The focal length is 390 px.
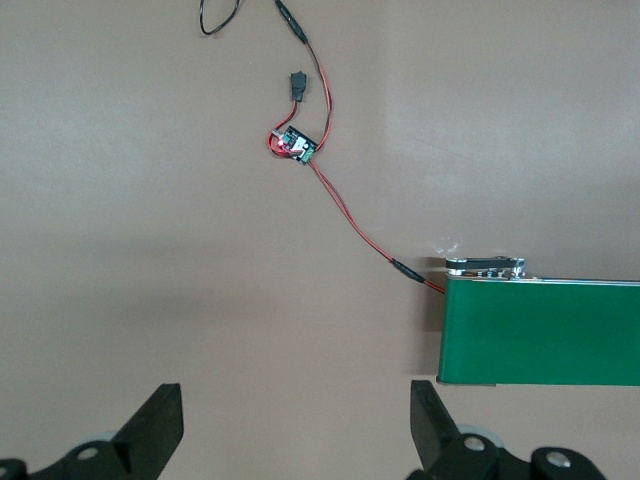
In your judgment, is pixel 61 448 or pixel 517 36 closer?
pixel 517 36

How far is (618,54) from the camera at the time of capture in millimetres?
551

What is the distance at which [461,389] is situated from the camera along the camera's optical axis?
61.8 cm

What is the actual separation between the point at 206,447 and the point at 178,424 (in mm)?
553

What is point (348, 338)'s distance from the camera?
1.969 feet

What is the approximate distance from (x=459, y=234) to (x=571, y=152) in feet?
0.668

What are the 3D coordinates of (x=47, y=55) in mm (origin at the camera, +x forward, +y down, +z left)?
(528, -259, 379)

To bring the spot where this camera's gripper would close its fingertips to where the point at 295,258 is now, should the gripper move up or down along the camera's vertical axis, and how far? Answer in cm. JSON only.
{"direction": "up", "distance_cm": 4.1}

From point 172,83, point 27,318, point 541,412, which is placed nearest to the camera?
point 172,83

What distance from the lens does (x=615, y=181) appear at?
1.894 ft

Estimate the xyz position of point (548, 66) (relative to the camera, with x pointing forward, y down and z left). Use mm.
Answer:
(550, -255, -323)

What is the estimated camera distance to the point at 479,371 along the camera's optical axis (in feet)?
1.768

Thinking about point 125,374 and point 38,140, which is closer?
point 38,140

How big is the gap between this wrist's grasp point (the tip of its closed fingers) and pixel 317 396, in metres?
0.483

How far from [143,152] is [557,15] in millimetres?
617

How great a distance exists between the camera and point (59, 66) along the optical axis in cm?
53.1

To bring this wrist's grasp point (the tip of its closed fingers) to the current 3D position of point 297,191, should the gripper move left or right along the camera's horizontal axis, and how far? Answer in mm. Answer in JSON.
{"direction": "left", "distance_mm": 27}

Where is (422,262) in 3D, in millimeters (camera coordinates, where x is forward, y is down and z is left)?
(586, 27, -150)

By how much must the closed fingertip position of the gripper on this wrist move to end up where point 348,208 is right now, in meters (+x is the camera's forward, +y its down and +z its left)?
(0.407, -0.115, -0.048)

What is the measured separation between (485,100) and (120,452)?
59.5 cm

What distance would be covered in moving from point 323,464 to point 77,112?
0.653 m

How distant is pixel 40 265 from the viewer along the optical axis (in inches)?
22.38

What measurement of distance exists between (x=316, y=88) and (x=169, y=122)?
0.701ft

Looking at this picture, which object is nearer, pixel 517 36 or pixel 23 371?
pixel 517 36

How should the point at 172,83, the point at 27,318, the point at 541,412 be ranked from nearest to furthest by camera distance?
the point at 172,83
the point at 27,318
the point at 541,412

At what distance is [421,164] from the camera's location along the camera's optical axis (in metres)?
0.565

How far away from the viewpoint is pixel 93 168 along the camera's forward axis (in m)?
0.552
